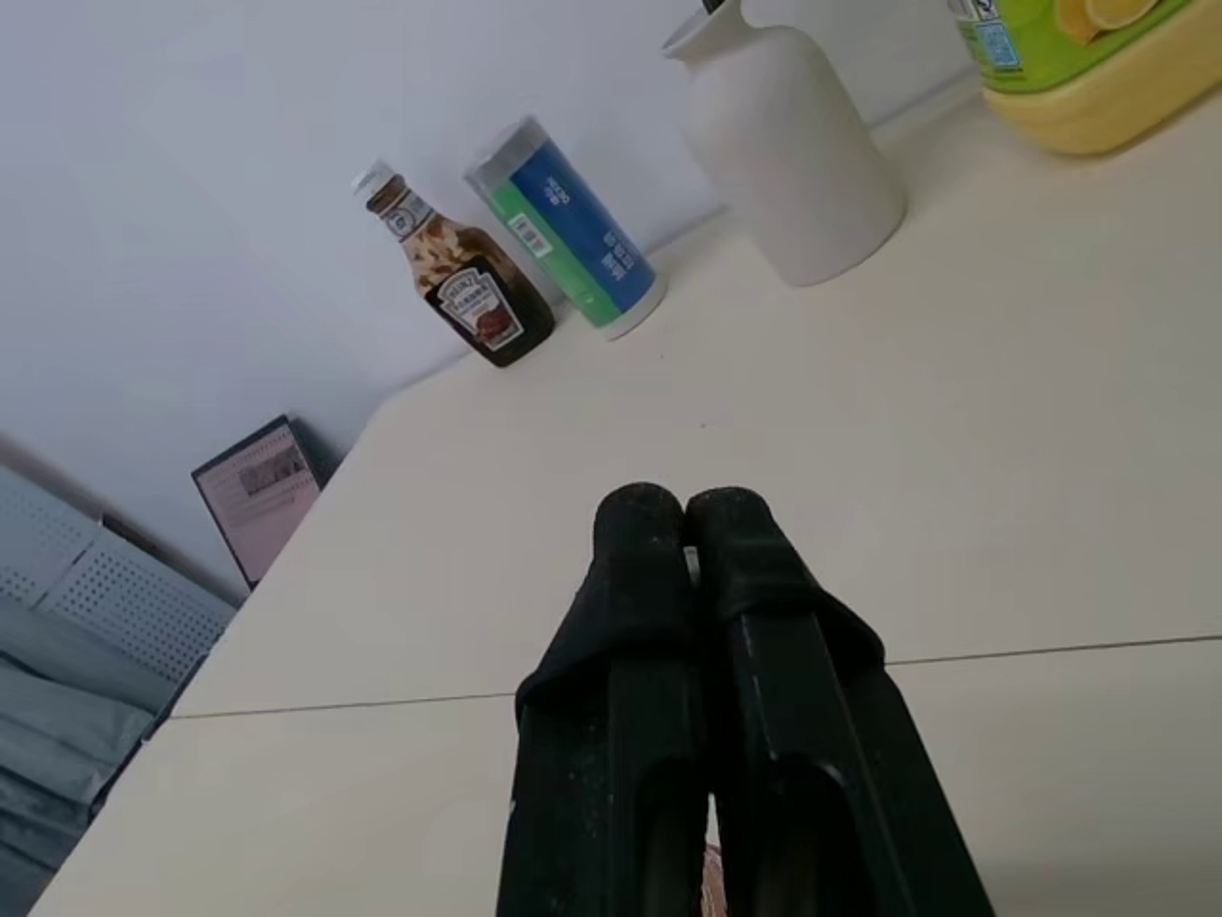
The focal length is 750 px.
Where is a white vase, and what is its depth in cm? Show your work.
Position in the image: (783, 144)
Edge pixels: (711, 176), (848, 98)
Size in pixels = √((848 - 711)² + (176 - 98)²) = 158 px
Actual size ≈ 7.8 cm
Distance = focal length × actual size / size in pixels = 750 × 7.8 / 158 = 37.0 cm
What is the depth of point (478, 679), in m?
0.375
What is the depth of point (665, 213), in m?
0.620
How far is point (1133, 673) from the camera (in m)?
0.187
